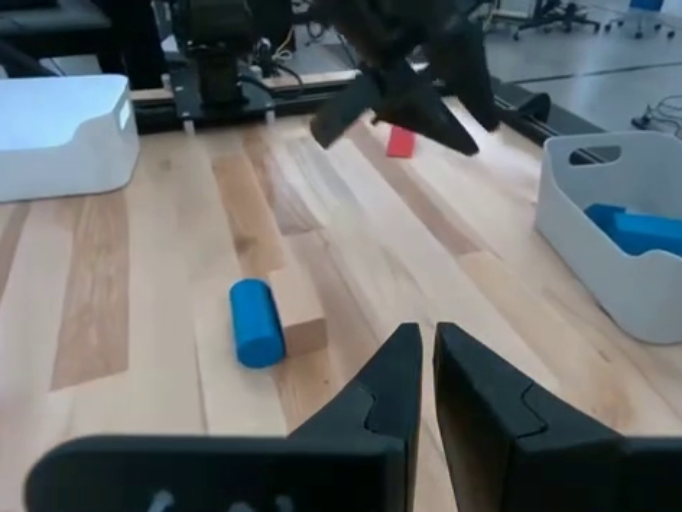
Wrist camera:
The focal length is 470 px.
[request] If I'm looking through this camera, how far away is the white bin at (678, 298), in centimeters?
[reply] Roughly 30.8 cm from the viewpoint.
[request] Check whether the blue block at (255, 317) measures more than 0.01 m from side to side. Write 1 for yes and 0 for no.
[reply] 1
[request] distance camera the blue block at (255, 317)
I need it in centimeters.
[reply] About 31.2 cm.
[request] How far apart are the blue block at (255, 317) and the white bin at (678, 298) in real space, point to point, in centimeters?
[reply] Estimated: 28.0 cm.
